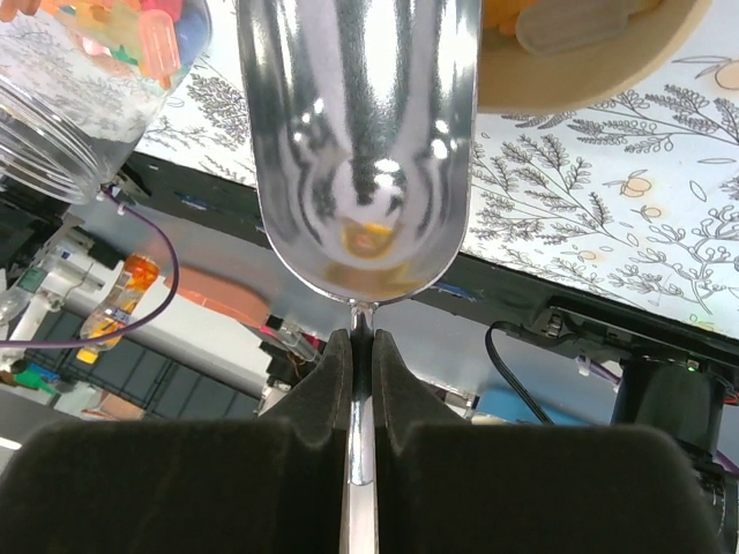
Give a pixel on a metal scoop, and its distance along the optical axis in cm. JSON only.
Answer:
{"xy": [358, 139], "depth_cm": 9.9}

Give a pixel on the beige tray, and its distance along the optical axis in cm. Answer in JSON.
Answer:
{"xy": [602, 58], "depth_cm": 11.6}

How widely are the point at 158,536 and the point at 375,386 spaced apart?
0.068 m

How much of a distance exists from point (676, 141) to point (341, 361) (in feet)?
0.497

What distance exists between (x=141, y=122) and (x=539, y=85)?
0.164 meters

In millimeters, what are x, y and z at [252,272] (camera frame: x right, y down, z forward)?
(-165, -13, 636)

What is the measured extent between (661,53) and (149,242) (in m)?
0.766

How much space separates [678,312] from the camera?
272 mm

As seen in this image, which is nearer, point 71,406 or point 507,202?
point 507,202

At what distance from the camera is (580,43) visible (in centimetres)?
12.3

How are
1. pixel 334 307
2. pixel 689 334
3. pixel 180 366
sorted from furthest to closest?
pixel 180 366, pixel 334 307, pixel 689 334

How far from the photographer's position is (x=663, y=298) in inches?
10.46

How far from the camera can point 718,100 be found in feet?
0.481

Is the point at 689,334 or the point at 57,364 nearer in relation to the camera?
the point at 689,334

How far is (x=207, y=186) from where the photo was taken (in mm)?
405

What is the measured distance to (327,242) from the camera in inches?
4.34

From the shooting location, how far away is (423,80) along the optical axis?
0.314ft

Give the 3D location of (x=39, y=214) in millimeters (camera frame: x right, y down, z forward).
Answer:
(-331, -68, 449)

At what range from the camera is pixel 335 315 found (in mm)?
663
